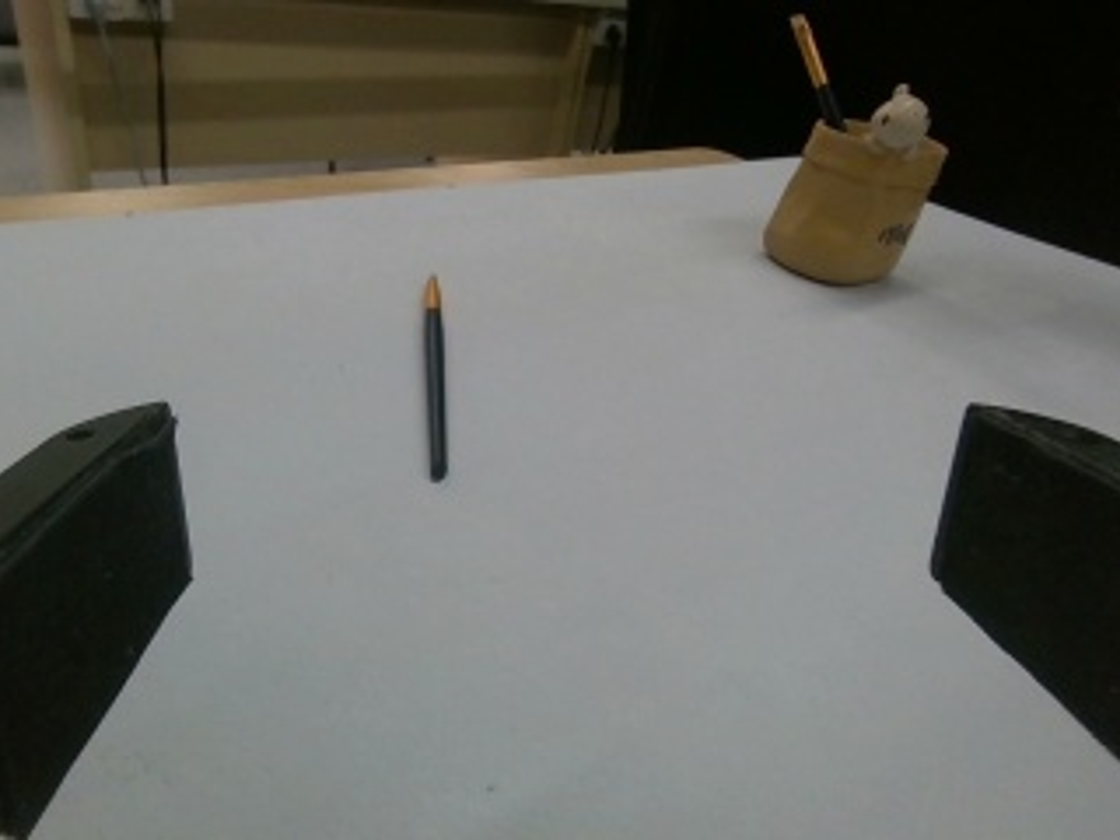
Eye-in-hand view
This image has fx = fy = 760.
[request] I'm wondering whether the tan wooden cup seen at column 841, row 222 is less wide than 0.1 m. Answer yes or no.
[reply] yes
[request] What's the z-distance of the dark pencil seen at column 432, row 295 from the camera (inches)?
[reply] 13.3 in
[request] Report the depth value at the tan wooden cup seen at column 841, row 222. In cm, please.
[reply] 41.8 cm
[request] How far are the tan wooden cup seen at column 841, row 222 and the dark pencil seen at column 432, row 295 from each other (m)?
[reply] 0.241 m
